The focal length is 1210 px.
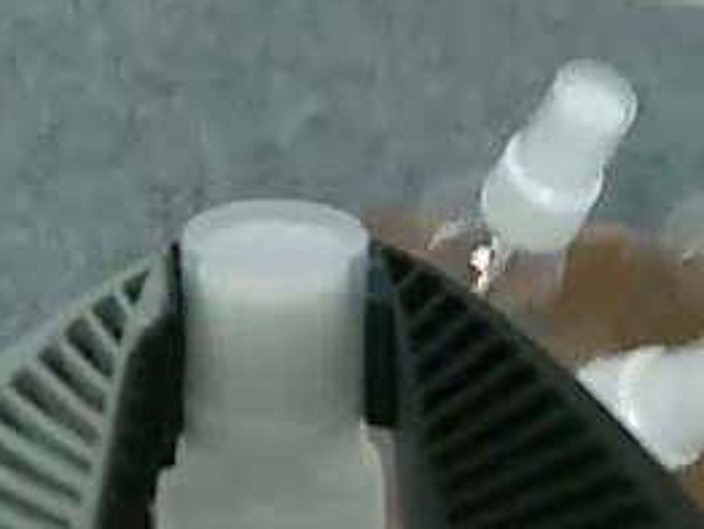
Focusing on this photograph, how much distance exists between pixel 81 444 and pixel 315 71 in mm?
335

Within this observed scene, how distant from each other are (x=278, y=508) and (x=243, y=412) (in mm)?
12

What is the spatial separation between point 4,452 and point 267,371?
3.2cm

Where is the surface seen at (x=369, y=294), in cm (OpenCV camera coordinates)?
(0.2, 0.3, 12.7)

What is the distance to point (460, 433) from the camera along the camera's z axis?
10.5 centimetres

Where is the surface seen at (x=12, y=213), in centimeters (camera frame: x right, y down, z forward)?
(-9.7, -1.5, 34.9)

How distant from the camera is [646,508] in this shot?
94 millimetres

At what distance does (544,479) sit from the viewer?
0.098 metres

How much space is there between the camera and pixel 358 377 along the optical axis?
13.0 centimetres

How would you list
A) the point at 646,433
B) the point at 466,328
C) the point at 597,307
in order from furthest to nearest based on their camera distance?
the point at 597,307 > the point at 646,433 > the point at 466,328

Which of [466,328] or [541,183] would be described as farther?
[541,183]

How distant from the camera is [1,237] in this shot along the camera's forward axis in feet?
1.125

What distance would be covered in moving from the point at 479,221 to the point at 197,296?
156 millimetres

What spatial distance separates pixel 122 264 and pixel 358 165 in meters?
0.094

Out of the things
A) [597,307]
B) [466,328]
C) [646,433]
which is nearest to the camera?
[466,328]

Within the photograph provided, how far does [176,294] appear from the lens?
4.93 inches

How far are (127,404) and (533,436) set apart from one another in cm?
3.5

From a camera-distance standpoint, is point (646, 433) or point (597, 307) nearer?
point (646, 433)

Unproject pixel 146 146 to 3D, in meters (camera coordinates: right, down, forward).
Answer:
(-0.065, -0.037, 0.379)

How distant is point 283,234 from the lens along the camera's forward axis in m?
0.130

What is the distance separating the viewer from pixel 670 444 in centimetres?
22.4

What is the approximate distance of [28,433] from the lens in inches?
3.98

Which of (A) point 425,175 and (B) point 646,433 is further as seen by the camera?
(A) point 425,175
